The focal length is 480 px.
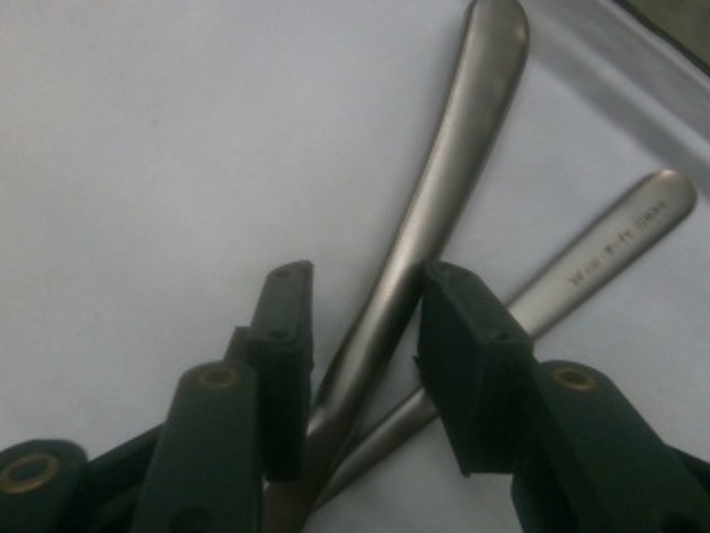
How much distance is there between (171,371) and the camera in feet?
0.38

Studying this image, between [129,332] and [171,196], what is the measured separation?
0.117ft

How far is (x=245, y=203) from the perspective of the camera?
0.12 m

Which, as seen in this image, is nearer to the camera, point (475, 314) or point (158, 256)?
point (475, 314)

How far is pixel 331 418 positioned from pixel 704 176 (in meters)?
0.11

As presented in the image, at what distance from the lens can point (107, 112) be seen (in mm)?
122

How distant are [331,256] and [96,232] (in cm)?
6.0

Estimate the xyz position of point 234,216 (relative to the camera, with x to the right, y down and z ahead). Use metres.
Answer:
(-0.031, -0.013, 0.120)

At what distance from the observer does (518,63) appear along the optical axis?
0.362 ft

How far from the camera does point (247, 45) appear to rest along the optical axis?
12.4 cm

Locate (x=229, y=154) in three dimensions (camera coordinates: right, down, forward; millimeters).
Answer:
(-32, -29, 121)

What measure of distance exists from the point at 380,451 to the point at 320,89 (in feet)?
0.29

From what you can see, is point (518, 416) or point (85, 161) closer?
point (518, 416)

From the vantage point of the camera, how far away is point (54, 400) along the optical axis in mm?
115

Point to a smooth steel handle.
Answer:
(429, 209)

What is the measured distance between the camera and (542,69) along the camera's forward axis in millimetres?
124

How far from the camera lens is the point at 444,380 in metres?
0.08
